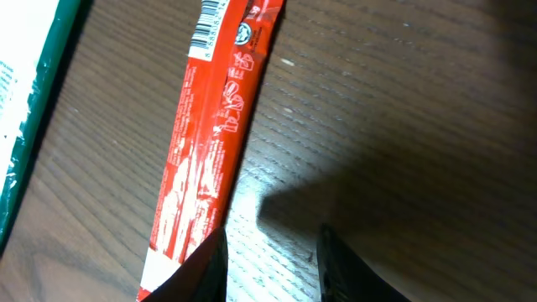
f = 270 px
- Give me the fingertip distance to the red packet @ x=230, y=43. Give it in centimetres. Roughly is fine.
- 7 cm
- left/right distance from the fingertips to the green packet @ x=36, y=20
Give it in centimetres. Roughly is fine.
- 11 cm left
- On which side, left or right, of the fingers is the barcode @ x=204, y=30?
- left
- Along the gripper's pointing direction, how far is the fingertip plane from the green packet @ x=36, y=20, in centimetres? Roughly is fine.
- 7 cm
- Still short of the barcode @ x=204, y=30 after the jaws advance 6 cm straight ahead?
- no
